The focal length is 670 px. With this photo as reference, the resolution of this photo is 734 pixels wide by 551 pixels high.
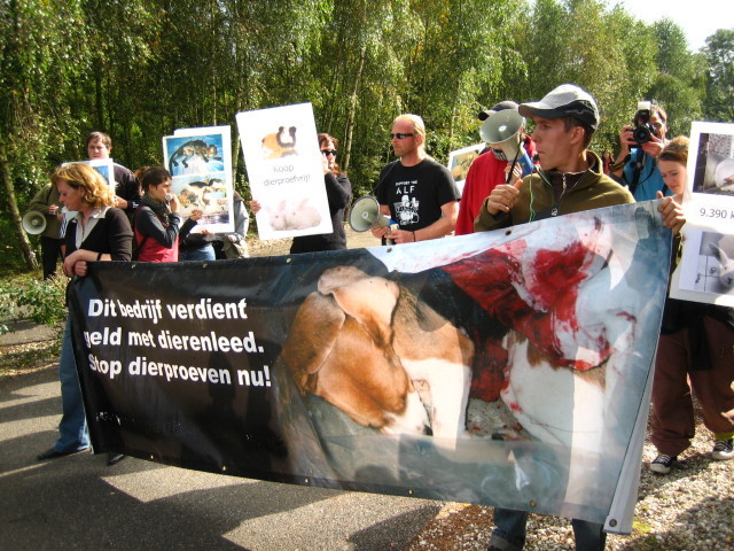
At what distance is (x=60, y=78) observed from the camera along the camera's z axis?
12.3 metres

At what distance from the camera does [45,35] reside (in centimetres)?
1048

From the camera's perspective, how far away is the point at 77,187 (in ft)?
14.5

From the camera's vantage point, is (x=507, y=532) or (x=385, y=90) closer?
(x=507, y=532)

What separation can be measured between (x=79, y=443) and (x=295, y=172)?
8.31ft

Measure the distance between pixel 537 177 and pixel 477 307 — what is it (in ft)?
2.31

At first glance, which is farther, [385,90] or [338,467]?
[385,90]

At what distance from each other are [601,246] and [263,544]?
2159 millimetres

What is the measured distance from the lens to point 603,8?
148 feet

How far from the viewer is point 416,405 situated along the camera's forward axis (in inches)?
109

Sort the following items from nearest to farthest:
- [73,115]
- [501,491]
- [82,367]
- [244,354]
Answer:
1. [501,491]
2. [244,354]
3. [82,367]
4. [73,115]

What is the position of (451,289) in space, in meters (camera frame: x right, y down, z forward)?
(0.34, 0.06, 2.72)

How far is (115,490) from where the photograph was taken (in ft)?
13.1

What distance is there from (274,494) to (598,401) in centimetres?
217

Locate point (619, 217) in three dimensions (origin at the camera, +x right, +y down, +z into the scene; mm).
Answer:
(930, -213, 2459)

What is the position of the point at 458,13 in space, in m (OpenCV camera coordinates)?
(3.79, -10.90, 27.83)

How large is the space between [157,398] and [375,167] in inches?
957

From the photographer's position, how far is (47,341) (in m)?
7.75

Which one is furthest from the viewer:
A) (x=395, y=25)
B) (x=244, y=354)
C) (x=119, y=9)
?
(x=395, y=25)

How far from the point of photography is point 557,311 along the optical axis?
2506 mm

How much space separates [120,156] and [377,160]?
10280mm

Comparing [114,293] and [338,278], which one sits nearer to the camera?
[338,278]

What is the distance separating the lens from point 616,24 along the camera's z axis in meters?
46.3
